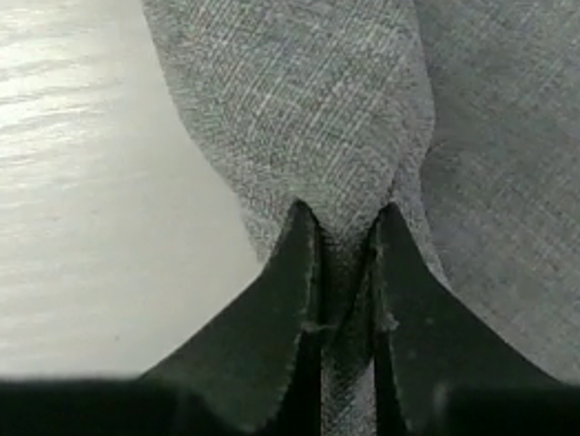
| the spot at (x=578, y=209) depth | 0.179 meters |
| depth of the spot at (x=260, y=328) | 0.101 meters |
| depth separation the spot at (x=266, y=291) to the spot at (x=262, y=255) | 0.046 meters |
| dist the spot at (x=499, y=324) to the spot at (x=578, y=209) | 0.030 meters |
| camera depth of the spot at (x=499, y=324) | 0.186 meters |
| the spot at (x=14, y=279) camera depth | 0.174 meters |
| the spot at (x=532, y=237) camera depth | 0.180 meters |
